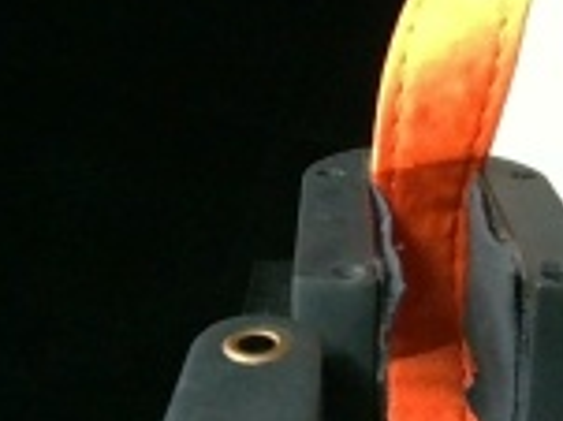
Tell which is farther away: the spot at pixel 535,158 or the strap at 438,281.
the spot at pixel 535,158
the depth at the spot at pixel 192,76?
roughly 1.20 m
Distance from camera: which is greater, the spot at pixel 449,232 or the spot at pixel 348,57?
the spot at pixel 348,57
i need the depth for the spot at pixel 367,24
roughly 1.26 m
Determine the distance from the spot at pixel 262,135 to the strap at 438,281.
roughly 1.18 m
